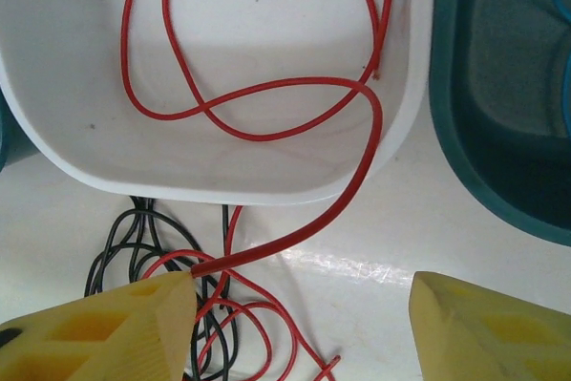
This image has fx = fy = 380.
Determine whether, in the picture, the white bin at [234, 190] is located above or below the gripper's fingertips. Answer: above
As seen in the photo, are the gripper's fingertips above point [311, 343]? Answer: yes
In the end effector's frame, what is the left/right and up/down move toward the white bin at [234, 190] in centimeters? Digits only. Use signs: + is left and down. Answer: (2.5, -0.1)
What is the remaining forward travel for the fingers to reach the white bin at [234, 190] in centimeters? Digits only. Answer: 4.6
